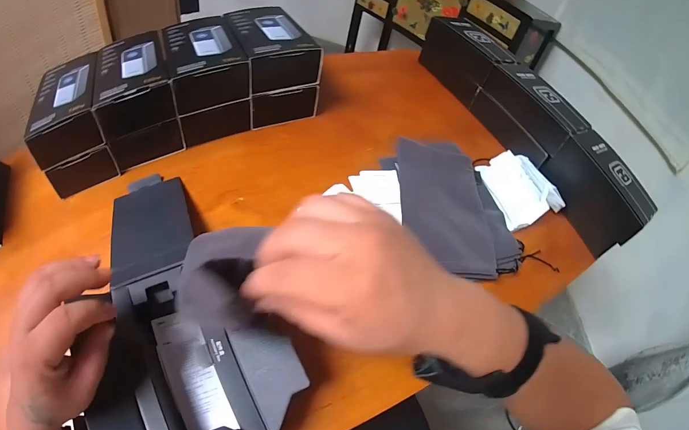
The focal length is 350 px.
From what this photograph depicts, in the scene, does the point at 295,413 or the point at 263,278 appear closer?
the point at 263,278

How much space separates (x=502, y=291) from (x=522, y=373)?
0.210 metres

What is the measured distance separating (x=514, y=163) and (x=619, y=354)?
3.270 ft

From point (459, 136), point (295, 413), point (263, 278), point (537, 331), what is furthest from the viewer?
point (459, 136)

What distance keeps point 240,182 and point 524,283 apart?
402mm

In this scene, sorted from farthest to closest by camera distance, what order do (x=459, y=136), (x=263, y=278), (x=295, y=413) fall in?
(x=459, y=136) → (x=295, y=413) → (x=263, y=278)

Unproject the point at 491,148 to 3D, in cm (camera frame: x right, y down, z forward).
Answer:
(24.9, -11.9, 56.0)

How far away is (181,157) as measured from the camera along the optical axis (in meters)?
0.458

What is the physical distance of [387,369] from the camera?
340 mm

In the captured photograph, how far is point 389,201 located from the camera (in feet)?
1.461

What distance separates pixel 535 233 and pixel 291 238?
41.9 centimetres

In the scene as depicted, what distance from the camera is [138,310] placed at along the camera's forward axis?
0.912ft

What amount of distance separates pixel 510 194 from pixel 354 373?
1.122 ft

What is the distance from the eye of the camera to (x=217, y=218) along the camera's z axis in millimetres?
407

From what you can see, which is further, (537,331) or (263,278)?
(537,331)

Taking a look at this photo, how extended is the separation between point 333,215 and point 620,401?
30.9cm

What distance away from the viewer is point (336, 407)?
0.301m

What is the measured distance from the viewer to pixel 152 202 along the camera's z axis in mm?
394

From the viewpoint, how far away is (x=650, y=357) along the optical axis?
62.6 centimetres

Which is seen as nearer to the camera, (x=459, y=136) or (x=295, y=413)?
(x=295, y=413)

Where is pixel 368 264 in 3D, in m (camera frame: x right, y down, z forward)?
(0.012, 0.025, 0.175)

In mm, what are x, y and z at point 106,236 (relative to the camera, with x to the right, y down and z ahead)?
(-274, 15, 339)

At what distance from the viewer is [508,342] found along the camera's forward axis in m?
0.213
